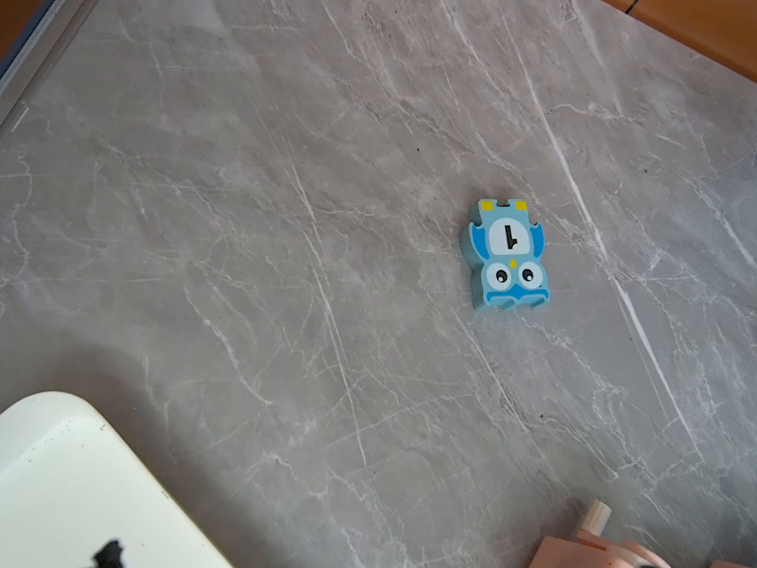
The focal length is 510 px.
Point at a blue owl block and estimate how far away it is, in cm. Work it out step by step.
Pixel: (500, 236)
Edges: (498, 201), (509, 307)
Apparent span = √((509 - 498)² + (307 - 201)²) = 107 px
True span ≈ 6.9 cm
Depth = focal length · true span / apparent span = 510 · 6.9 / 107 = 32.9 cm
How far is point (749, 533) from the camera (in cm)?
34.8
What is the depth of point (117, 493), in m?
0.273
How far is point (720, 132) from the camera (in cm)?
43.1
